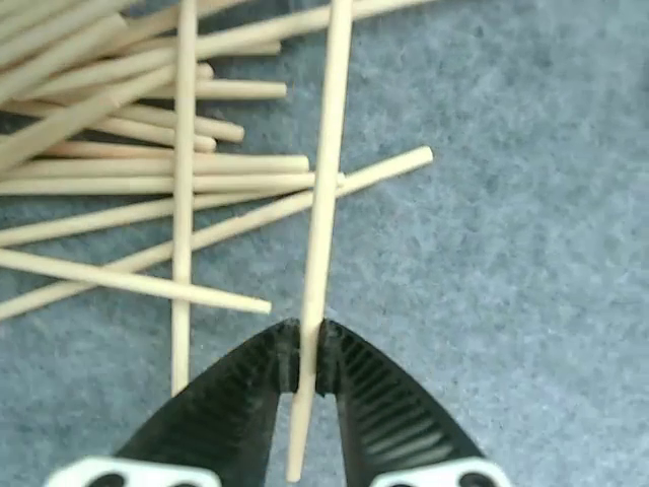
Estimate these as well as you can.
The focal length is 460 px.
range to point <171, 384> (cm): 17.0
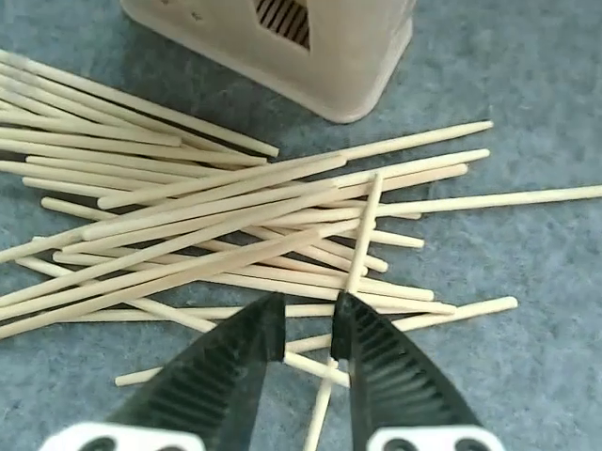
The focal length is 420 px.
range to point <175, 87> (cm): 21.5
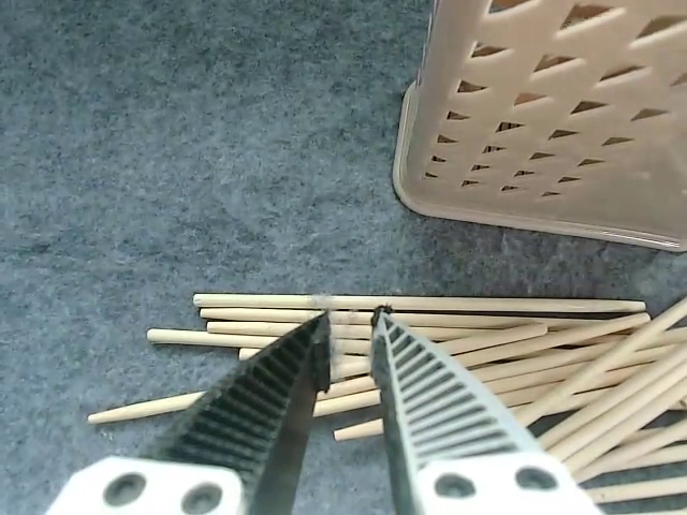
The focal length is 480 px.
range to point <622, 62> (cm): 11.0
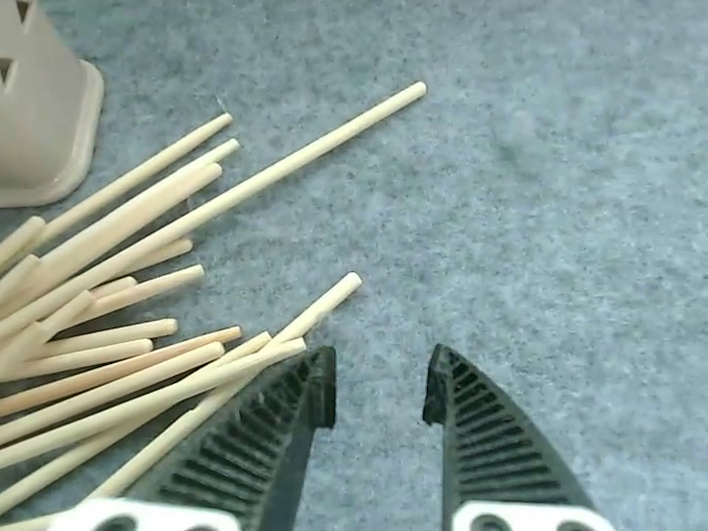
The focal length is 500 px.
range to point <531, 143> (cm): 19.4
